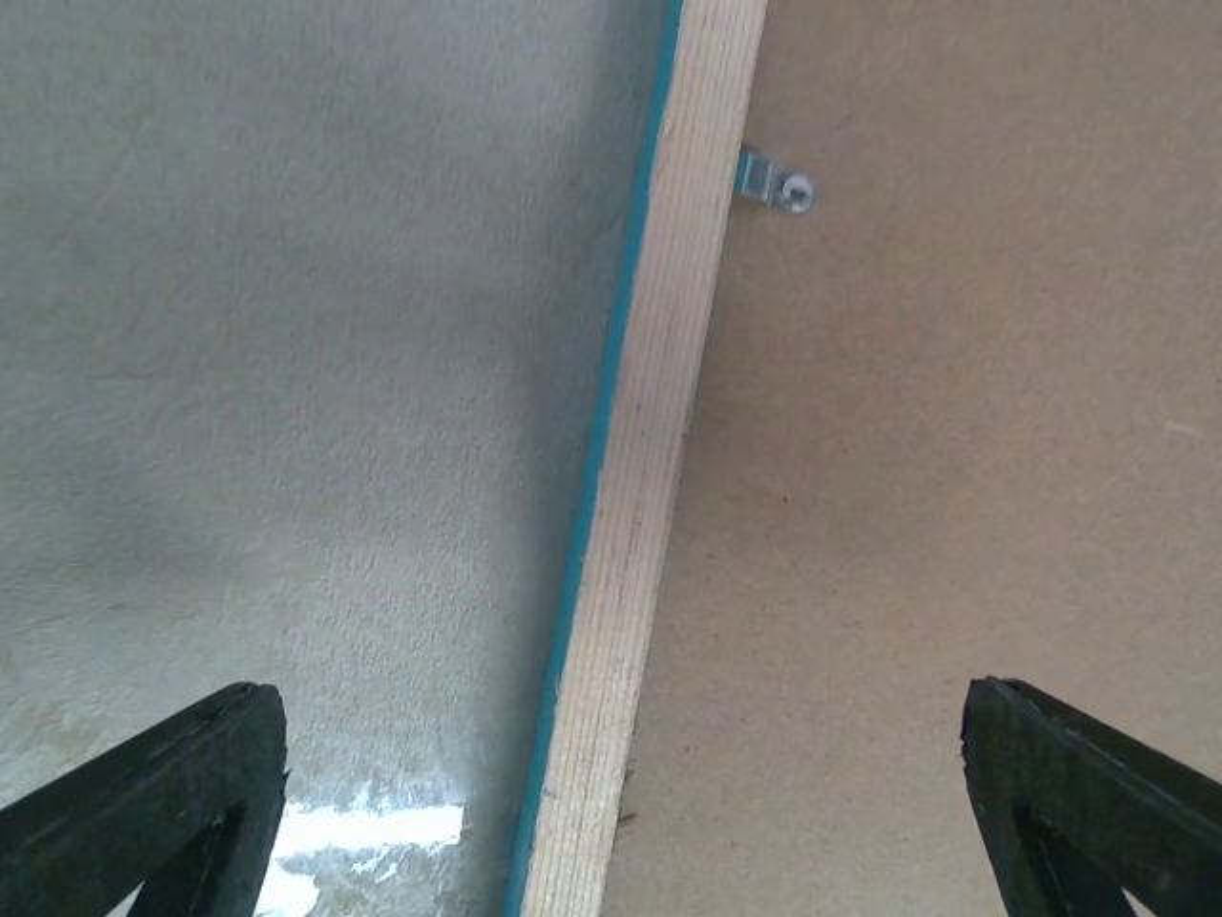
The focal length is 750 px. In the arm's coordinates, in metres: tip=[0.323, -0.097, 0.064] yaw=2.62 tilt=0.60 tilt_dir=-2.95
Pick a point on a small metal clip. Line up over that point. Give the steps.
Small metal clip: at (760, 180)
Spot straight below the gripper: (500, 624)
Gap right in the picture ≈ 0.056 m
Gap up in the picture ≈ 0.087 m
Picture right, in the arm's axes = (cos(yaw), sin(yaw)) = (cos(2.62), sin(2.62)) = (-0.867, 0.498)
Picture up, in the arm's axes = (-sin(yaw), cos(yaw)) = (-0.498, -0.867)
Move = gap right · picture right + gap up · picture up = 0.056 · (-0.867, 0.498) + 0.087 · (-0.498, -0.867) = (-0.092, -0.048) m
Goal = tip + move = (0.323, -0.097) + (-0.092, -0.048) = (0.231, -0.145) m
Length of the move = √((-0.092)² + (-0.048)²) = 0.104 m
Already lined up (within 0.02 m)? 0.104 ≥ 0.02, so no
